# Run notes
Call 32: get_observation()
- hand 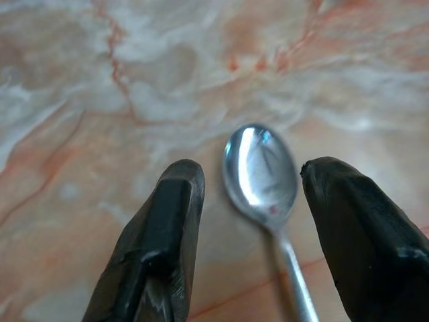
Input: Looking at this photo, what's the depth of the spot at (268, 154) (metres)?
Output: ~0.157 metres
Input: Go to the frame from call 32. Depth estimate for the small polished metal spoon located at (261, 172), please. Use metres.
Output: ~0.151 metres
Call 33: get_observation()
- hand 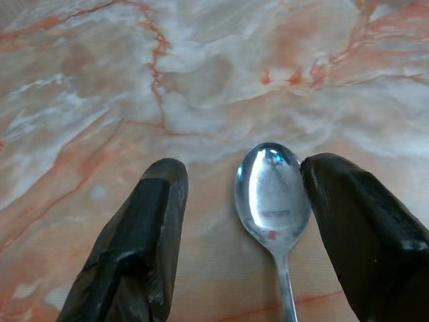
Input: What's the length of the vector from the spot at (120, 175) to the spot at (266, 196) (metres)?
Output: ~0.107 metres
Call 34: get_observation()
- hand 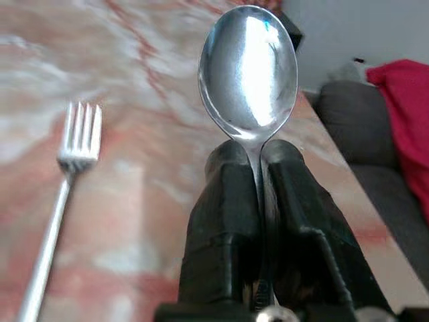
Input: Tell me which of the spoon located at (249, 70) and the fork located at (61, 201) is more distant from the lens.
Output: the fork
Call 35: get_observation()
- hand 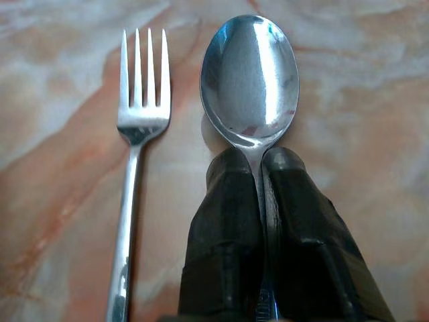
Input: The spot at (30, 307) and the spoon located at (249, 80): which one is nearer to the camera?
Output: the spot at (30, 307)
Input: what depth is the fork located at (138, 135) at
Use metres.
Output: ~0.114 metres
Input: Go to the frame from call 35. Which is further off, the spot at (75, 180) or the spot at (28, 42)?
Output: the spot at (28, 42)
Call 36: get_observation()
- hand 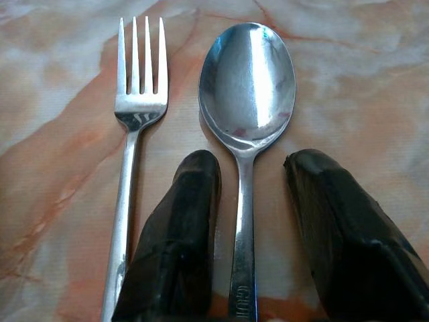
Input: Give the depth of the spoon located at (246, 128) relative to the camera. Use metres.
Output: ~0.114 metres
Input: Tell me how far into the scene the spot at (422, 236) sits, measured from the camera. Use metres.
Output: ~0.097 metres
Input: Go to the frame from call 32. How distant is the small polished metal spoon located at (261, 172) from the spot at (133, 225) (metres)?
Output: ~0.098 metres
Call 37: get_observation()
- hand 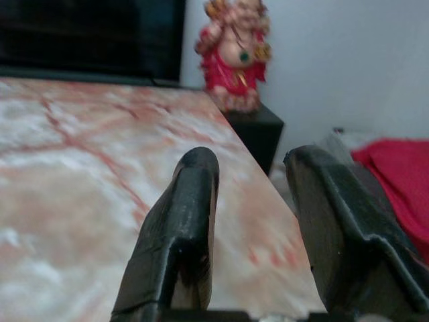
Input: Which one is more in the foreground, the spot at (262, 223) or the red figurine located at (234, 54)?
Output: the spot at (262, 223)
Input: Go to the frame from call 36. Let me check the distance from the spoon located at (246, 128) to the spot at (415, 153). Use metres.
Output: ~0.070 metres
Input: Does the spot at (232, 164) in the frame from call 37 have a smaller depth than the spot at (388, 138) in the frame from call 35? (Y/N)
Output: N
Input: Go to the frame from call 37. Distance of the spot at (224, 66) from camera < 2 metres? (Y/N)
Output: Y
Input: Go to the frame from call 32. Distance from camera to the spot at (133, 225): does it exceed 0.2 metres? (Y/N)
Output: N
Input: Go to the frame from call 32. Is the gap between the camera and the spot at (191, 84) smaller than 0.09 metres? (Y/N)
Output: N
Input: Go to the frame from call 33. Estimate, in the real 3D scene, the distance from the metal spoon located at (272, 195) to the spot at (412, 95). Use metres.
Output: ~0.118 metres
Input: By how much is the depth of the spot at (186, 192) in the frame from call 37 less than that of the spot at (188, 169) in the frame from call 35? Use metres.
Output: 0.043 metres
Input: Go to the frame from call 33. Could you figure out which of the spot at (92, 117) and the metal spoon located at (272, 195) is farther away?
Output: the spot at (92, 117)
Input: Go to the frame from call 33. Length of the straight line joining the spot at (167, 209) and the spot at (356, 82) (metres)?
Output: ~0.178 metres
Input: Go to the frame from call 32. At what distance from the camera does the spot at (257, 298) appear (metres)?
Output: ~0.125 metres
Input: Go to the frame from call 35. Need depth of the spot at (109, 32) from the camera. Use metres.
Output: ~0.148 metres
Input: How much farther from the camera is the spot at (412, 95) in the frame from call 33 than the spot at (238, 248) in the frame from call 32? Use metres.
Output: 0.032 metres
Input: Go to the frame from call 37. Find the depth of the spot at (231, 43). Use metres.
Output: ~0.981 metres
